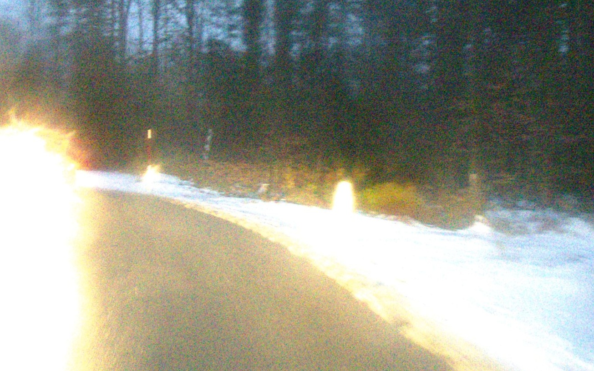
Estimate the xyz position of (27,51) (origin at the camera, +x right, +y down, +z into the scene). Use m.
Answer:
(-20.37, -9.64, 55.07)

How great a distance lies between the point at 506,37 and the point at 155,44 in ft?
86.4

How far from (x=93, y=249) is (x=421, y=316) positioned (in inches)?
268

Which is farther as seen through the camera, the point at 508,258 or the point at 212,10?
the point at 212,10

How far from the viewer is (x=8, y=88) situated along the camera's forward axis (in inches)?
2144

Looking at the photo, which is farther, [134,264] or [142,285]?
[134,264]

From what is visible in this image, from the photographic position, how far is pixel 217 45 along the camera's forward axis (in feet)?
192

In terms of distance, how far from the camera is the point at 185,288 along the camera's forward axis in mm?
8630

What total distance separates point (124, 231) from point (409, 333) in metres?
9.45

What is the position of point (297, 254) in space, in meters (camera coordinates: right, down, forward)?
(0.00, 1.00, 11.20)

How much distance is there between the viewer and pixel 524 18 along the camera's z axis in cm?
5302

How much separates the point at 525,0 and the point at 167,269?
159ft

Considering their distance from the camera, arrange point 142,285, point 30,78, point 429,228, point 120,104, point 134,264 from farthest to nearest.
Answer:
point 30,78
point 120,104
point 429,228
point 134,264
point 142,285

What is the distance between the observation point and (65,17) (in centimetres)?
4473

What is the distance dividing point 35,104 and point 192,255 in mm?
46826

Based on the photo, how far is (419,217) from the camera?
63.6 ft

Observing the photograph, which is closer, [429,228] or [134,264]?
[134,264]

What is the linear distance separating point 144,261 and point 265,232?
362 centimetres

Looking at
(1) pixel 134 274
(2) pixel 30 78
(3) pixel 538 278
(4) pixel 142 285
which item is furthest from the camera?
(2) pixel 30 78

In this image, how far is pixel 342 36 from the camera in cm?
5091

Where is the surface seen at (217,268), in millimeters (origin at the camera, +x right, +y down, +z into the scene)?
(-1081, 1064, 9976)

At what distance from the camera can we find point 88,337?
259 inches

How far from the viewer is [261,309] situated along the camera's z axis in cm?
749
